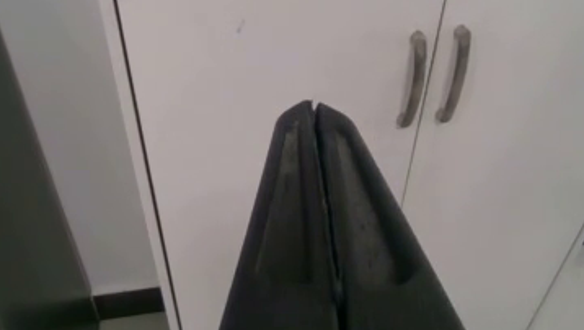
From where the picture was taken, the spot at pixel column 0, row 311 is about 617 mm away.
The camera sees the spot at pixel column 53, row 49 at a depth of 713 mm.
From the camera, the spot at pixel column 495, row 280 is more distant than the spot at pixel column 180, row 53 by 403 mm.
The camera sees the spot at pixel column 108, row 268 at a depth of 1010 mm.
The camera is separated from the spot at pixel column 400, row 144 by 596 mm.
The distance separating the spot at pixel column 514, row 54 and the spot at pixel column 0, row 311 is roughly 645 mm.
From the viewpoint of this photo, the spot at pixel column 514, row 54 is 553 mm away.
distance from the spot at pixel column 53, row 49 to the spot at pixel column 108, row 268 is roughly 466 mm
